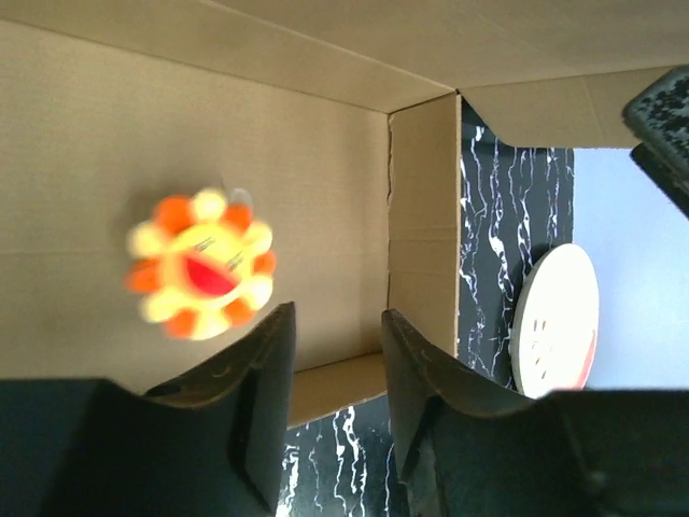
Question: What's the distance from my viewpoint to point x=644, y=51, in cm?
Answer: 21

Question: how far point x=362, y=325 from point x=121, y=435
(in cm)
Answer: 27

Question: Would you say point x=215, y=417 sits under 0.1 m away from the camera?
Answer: yes

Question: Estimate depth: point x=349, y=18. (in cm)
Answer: 18

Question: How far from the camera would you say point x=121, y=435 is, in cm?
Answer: 4

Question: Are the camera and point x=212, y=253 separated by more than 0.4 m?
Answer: no

